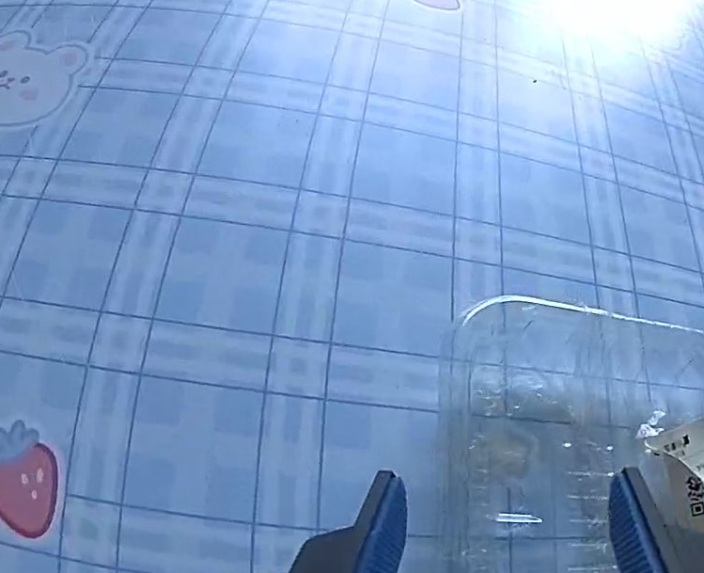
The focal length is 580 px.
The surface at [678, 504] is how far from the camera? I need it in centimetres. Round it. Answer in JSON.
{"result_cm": 14}
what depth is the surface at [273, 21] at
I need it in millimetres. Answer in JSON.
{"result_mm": 224}
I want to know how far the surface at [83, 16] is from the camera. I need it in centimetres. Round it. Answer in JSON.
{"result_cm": 21}
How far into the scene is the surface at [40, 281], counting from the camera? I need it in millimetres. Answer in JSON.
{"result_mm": 157}
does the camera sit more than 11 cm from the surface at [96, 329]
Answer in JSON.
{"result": true}
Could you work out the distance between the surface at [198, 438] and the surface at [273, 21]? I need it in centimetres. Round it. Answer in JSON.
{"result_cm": 17}
